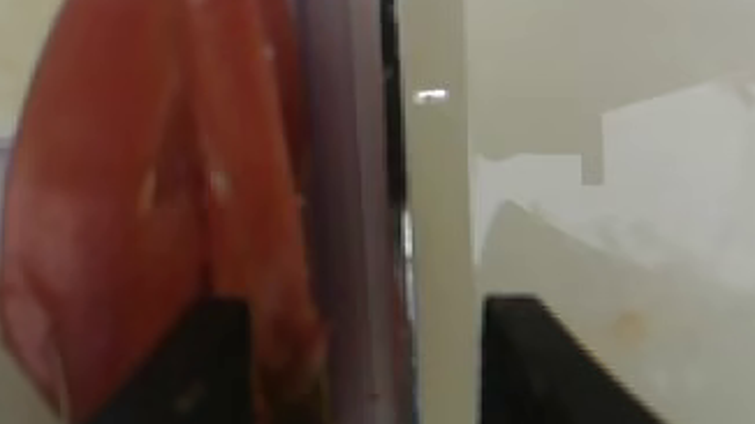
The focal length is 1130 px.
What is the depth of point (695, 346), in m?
0.175
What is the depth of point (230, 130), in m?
0.118
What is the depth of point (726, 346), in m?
0.174
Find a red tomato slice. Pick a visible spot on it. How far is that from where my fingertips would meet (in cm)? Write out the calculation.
Where the fingertips would meet: at (369, 378), depth: about 12.1 cm
Red tomato slice: at (103, 253), depth: about 11.6 cm
Ahead = object depth - fingertip depth = 11.6 - 12.1 = -0.5 cm
Right of the fingertips: about -2.7 cm
Down from the fingertips: about -1.4 cm
Distance = sqrt(ahead^2 + right^2 + down^2) = sqrt((-0.5)^2 + (-2.7)^2 + (-1.4)^2) = 3.1 cm
